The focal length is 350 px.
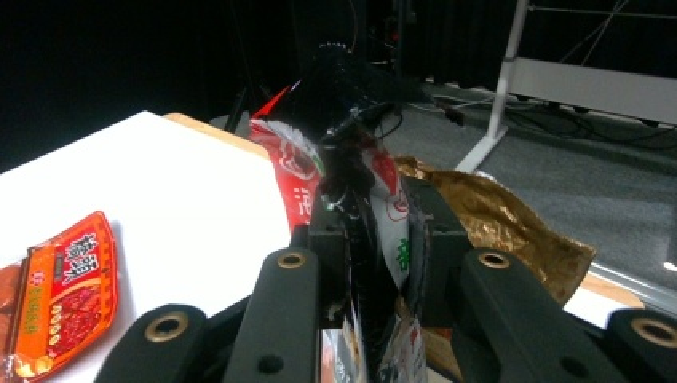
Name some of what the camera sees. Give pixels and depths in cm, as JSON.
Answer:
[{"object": "crumpled gold-brown bag", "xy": [497, 224], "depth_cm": 15.3}, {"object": "smaller red packet", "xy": [69, 294], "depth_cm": 33.9}]

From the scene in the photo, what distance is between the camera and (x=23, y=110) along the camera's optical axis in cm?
98.9

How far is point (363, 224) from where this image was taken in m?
0.085

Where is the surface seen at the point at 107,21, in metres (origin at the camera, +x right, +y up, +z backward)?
(-0.738, 0.545, -1.106)

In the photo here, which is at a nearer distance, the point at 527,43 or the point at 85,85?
the point at 85,85

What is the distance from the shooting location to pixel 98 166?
0.537m

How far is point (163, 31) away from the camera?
1271mm

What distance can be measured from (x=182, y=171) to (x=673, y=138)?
6.786 ft

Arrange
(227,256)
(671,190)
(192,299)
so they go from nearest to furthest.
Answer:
(192,299) → (227,256) → (671,190)

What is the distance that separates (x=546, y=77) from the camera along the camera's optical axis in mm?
1363

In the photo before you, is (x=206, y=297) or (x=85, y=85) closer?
(x=206, y=297)

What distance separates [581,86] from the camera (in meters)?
1.311

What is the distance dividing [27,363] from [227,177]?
27.8 cm

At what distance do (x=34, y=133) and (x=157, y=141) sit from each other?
29.38 inches

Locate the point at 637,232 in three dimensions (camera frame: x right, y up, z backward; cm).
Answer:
(102.9, -14.2, -118.1)

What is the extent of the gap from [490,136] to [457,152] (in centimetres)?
17.3

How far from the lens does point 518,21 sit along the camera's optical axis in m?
1.299

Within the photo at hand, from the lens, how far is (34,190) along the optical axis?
497 millimetres
